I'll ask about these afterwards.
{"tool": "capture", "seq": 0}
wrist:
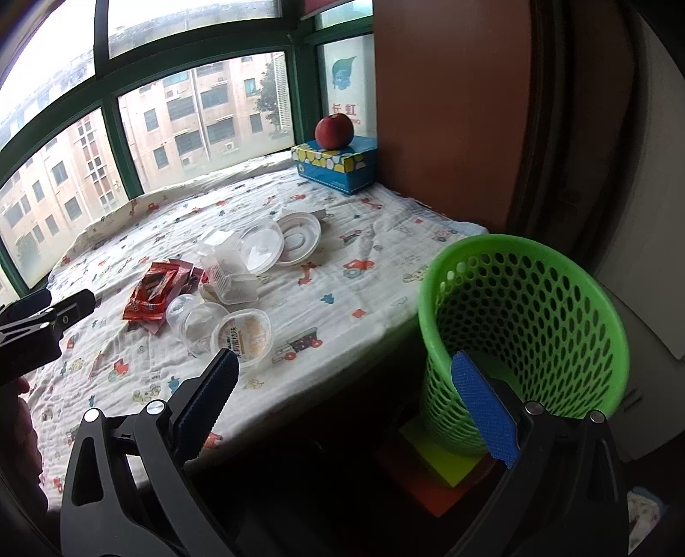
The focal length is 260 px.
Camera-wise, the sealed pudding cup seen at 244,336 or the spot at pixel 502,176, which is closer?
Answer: the sealed pudding cup seen at 244,336
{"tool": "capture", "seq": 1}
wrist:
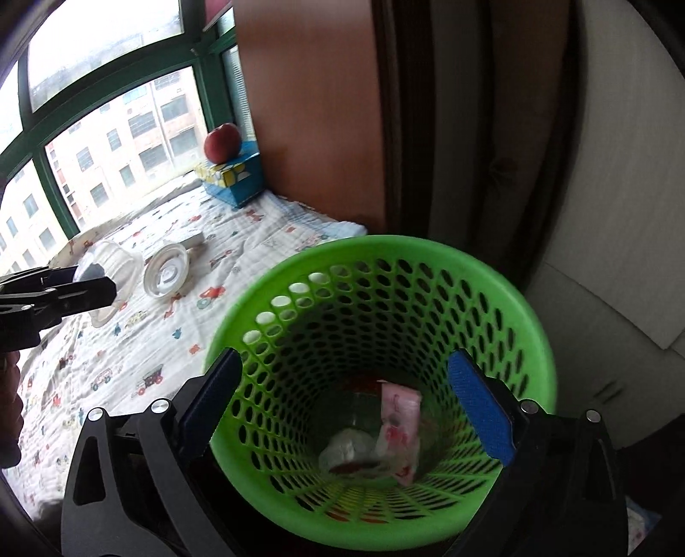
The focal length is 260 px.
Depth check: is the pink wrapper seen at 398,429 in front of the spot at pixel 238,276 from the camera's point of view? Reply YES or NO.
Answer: YES
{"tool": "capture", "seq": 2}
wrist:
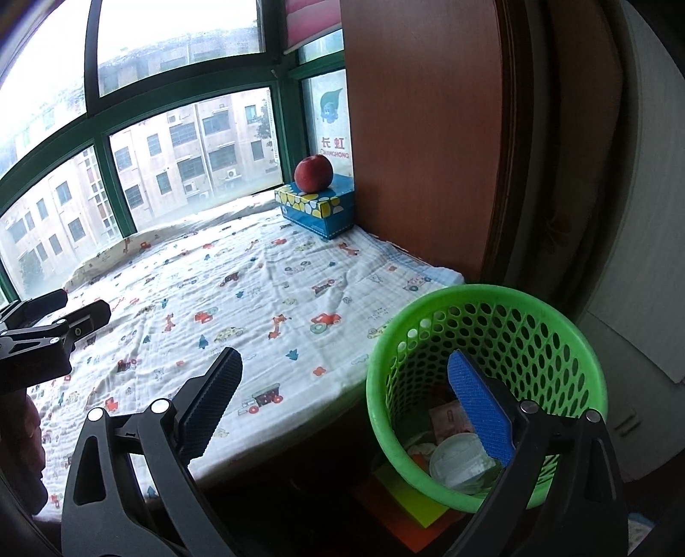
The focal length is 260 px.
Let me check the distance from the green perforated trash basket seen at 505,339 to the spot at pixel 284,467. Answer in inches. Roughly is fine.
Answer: 14 inches
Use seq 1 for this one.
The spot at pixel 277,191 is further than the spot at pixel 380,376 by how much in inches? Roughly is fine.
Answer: 4 inches
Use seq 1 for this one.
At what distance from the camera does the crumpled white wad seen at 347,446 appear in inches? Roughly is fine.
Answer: 11 inches
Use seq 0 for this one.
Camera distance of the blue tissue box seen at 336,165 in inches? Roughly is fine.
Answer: 20 inches
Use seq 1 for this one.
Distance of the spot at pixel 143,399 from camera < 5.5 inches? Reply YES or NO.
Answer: NO
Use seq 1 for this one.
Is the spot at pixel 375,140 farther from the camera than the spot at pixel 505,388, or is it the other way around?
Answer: the spot at pixel 375,140
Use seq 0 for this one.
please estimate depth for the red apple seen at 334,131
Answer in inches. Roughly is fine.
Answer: 20 inches
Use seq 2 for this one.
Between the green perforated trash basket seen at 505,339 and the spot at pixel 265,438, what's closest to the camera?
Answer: the spot at pixel 265,438
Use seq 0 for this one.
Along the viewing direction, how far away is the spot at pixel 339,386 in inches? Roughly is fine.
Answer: 10 inches
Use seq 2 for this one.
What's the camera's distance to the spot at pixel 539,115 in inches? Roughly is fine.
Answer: 14 inches
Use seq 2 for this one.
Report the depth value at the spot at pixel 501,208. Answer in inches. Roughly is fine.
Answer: 12 inches
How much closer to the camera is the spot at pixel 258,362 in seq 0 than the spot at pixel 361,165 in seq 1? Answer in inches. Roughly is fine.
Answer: 2 inches
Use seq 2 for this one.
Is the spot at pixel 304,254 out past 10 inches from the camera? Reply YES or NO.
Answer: YES
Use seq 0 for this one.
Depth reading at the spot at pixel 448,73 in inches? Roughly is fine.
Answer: 11 inches
